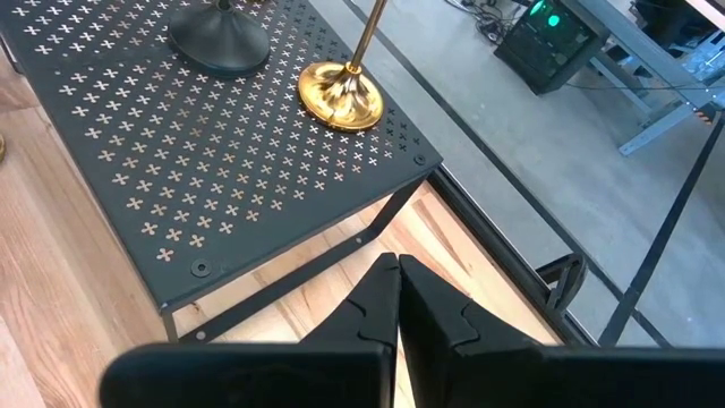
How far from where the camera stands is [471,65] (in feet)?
7.96

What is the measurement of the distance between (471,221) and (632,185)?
8.381 feet

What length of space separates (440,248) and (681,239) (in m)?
2.67

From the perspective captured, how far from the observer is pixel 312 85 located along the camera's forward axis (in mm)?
254

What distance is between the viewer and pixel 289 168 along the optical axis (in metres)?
0.22

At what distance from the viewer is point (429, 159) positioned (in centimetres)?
27.9

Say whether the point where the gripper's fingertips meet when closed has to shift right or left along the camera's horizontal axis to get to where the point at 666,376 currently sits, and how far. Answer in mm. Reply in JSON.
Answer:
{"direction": "right", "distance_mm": 19}

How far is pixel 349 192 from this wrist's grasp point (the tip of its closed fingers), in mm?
125

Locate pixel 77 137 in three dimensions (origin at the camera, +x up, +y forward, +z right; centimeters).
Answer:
(3.5, 18.2, -14.2)

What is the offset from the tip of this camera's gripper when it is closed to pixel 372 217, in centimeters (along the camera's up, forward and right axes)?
(0.8, 28.9, 0.0)

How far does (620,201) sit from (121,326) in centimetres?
265.0

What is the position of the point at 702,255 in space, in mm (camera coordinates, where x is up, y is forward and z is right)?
(-298, 2275, 2127)

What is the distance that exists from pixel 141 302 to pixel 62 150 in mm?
153

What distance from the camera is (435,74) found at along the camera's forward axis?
7.227 feet

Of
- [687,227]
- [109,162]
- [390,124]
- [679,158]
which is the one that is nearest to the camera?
[109,162]

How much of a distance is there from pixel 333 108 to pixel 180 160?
0.343 feet

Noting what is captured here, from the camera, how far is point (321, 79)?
257mm

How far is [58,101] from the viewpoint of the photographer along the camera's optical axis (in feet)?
0.62

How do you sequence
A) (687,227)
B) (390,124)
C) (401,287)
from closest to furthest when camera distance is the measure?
1. (401,287)
2. (390,124)
3. (687,227)

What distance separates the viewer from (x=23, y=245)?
0.27m

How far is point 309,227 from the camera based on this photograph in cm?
20.6

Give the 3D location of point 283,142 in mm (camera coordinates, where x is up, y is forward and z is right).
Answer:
(41, 230, -49)

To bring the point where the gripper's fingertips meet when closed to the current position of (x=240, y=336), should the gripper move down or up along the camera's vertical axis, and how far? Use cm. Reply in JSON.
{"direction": "down", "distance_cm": 8.3}

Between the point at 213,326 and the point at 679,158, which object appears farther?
the point at 679,158

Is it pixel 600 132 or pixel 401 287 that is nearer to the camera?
pixel 401 287

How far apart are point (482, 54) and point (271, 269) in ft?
8.70

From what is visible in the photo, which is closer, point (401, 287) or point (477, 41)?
point (401, 287)
